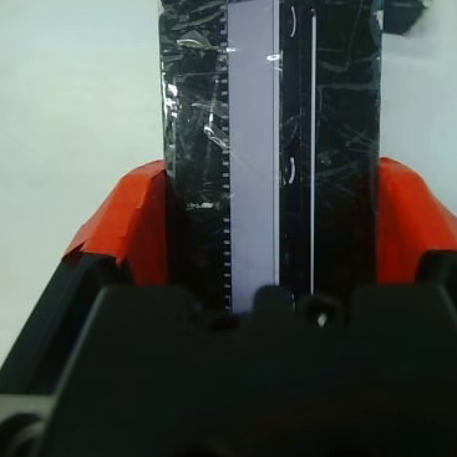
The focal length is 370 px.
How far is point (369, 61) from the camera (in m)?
0.109
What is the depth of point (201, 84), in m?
0.110
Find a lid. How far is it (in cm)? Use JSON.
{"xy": [269, 115], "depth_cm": 10.9}
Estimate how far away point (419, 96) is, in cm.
17.6
